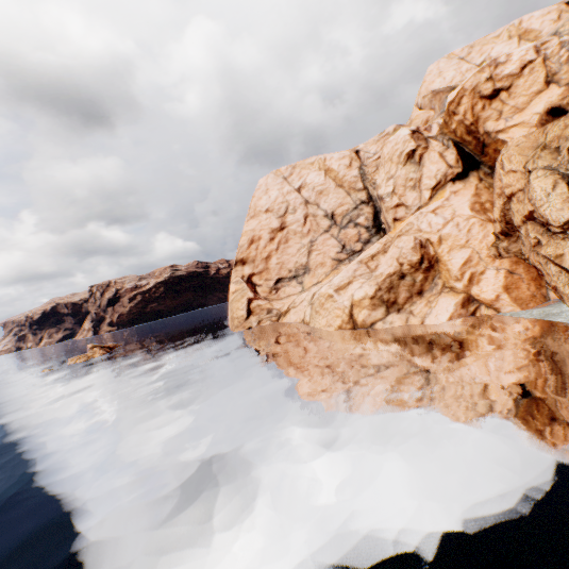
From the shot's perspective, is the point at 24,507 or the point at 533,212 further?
the point at 533,212

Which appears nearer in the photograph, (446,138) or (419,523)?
(419,523)

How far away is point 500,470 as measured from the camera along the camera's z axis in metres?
11.9

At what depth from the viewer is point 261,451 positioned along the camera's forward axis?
1701 cm

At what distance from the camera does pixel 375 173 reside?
185 feet

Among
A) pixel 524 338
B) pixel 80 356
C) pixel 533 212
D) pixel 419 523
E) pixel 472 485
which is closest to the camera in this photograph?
pixel 419 523

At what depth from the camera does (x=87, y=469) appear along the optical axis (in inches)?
782

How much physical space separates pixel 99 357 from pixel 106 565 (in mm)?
53904

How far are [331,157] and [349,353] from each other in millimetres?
44205

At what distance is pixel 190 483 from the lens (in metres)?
15.9

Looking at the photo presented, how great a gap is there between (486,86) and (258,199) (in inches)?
1644

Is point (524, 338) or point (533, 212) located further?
point (533, 212)

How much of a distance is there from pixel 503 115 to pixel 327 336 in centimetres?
3158

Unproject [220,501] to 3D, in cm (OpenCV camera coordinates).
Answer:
(-256, 874, 1411)

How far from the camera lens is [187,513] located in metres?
14.0

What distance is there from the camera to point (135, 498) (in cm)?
1592

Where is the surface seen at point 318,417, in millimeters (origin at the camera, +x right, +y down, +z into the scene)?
(1895, 7282, 18905)

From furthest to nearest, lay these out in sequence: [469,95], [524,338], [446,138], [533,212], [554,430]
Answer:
[446,138]
[469,95]
[533,212]
[524,338]
[554,430]

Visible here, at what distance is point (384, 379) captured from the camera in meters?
21.7

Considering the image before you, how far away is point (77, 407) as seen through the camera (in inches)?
1287

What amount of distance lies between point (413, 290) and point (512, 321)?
963cm

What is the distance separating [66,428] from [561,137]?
45788 millimetres

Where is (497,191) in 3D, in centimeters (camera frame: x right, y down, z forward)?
(1970, -859, 3064)
